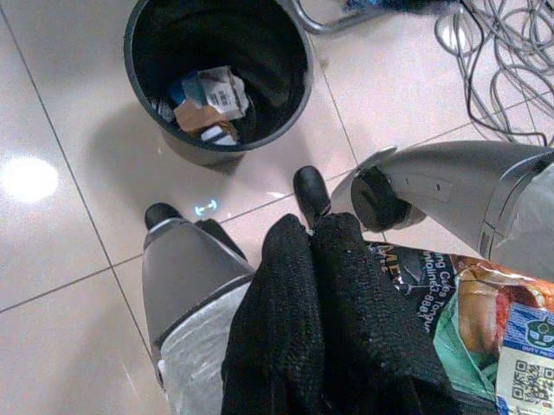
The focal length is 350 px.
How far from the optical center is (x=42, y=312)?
0.617 meters

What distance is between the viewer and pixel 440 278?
0.327 feet

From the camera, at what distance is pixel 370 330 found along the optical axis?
2.29 inches

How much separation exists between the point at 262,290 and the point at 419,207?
33.3cm

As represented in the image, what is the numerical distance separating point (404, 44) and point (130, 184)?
0.716 m

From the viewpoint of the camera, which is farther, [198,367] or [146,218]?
[146,218]

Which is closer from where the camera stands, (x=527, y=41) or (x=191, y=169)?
(x=191, y=169)

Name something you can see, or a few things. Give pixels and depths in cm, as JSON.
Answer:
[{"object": "colourful snack packet", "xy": [467, 303], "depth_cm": 9.3}]

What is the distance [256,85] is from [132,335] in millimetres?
524

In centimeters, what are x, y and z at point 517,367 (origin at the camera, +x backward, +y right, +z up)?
(-8.4, 5.7, -3.8)

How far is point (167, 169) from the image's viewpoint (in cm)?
68.2

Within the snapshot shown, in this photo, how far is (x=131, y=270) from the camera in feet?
2.152

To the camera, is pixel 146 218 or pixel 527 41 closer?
pixel 146 218

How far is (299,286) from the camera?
6.5 cm

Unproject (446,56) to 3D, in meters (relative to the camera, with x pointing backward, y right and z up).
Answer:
(-0.898, 0.428, 0.387)

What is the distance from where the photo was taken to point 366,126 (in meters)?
0.820

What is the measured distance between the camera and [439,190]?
0.320 metres

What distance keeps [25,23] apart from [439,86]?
89.5 cm
